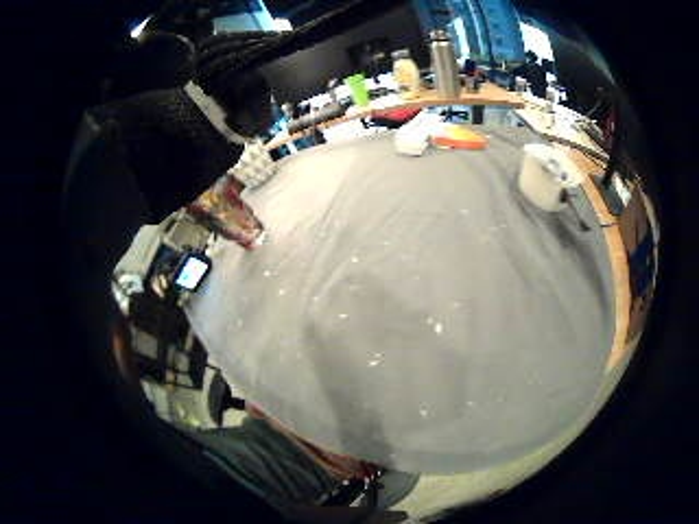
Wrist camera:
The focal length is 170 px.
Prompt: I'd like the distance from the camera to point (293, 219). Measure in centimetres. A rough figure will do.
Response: 36cm

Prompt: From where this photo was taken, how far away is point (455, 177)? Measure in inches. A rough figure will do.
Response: 11in

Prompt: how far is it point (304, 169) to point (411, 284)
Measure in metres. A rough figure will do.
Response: 0.46m

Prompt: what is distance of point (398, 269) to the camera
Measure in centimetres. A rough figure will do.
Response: 22cm

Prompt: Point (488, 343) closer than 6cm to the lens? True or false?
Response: False

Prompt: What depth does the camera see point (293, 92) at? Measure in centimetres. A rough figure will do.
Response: 49cm

